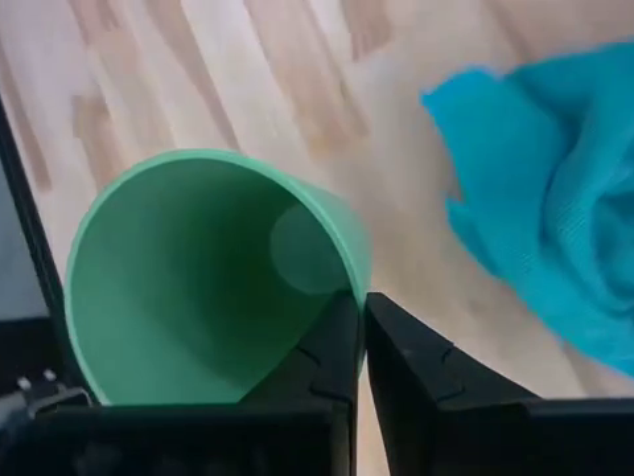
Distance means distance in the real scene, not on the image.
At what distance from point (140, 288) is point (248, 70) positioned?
0.214 m

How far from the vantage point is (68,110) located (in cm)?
35.6

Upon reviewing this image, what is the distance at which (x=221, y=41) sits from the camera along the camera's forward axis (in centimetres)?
31.5

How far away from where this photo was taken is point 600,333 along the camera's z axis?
200mm

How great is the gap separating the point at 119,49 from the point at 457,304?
0.319m

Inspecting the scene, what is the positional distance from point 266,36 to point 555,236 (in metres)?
0.232

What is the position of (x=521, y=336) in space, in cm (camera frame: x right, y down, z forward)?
(11.9, 5.7, 24.6)

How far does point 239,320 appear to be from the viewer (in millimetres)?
170

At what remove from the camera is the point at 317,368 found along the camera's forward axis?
6.7 centimetres

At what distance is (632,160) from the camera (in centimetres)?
18.9

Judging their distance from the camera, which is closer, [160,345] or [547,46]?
[160,345]

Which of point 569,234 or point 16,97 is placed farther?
point 16,97

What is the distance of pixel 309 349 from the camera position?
0.240 ft

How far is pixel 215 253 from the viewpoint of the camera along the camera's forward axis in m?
0.168

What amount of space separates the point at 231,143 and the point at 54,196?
16.5cm

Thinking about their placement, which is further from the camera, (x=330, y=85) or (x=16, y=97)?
(x=16, y=97)

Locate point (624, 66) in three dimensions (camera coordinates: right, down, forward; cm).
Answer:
(13.8, -7.7, 18.6)

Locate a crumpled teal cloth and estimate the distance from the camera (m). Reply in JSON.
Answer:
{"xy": [596, 226], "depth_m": 0.184}
